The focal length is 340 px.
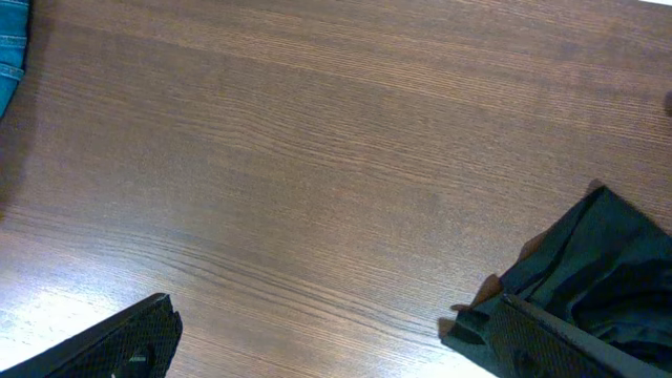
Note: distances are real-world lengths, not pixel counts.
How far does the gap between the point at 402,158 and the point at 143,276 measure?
0.34 meters

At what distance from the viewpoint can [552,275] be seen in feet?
1.16

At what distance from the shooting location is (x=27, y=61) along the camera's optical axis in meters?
0.44

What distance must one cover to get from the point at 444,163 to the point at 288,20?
25.0cm

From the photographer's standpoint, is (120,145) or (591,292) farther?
(120,145)

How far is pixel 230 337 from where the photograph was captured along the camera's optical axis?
398mm

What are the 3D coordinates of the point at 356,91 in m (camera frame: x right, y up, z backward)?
(0.027, 0.111, -0.395)

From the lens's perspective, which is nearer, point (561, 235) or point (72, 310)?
point (561, 235)

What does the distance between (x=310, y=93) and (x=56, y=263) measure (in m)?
0.38

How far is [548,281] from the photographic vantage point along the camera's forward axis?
0.35m

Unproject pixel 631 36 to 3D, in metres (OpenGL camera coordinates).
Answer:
(0.325, 0.165, -0.368)

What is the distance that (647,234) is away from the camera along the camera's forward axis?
344mm

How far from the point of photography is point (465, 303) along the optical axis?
1.226 feet

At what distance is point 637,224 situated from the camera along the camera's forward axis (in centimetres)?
34.6

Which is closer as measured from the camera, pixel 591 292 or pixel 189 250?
pixel 591 292

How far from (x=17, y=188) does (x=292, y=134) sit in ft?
1.19

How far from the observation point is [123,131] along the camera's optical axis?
42.1 cm

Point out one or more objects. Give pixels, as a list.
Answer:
- jeans [11,42]
